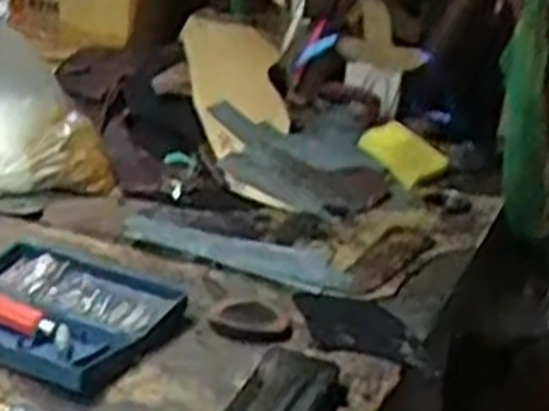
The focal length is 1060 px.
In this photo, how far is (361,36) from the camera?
47.55 inches

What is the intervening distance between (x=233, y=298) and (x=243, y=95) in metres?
0.377

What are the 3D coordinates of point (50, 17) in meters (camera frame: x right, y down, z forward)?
(-0.262, -0.219, 1.238)

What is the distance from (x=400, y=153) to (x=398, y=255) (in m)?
0.142

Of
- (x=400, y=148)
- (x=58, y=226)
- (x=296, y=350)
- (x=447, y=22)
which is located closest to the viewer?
(x=296, y=350)

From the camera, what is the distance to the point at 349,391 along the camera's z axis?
69.2 centimetres

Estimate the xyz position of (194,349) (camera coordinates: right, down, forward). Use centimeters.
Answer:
(-5.5, 9.9, 72.9)

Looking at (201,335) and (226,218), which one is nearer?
(201,335)

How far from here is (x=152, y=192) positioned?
96.8 centimetres

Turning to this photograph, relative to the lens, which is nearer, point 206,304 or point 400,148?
point 206,304

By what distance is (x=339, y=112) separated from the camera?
1118 mm

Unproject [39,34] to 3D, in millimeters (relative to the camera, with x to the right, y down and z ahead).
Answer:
(-275, -200, 1244)

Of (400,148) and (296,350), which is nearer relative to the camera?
(296,350)

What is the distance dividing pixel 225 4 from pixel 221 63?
0.280 metres

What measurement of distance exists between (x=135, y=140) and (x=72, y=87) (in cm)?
8.4

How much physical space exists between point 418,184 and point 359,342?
31.7 cm

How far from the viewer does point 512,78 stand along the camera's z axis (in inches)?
41.56

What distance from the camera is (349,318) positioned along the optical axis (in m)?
0.778

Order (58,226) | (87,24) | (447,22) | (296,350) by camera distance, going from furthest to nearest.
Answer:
(447,22), (87,24), (58,226), (296,350)

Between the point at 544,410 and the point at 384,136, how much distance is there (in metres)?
0.321

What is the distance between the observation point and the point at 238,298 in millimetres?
784

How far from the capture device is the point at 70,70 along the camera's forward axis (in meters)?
1.060

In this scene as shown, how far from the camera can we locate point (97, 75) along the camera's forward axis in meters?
1.047
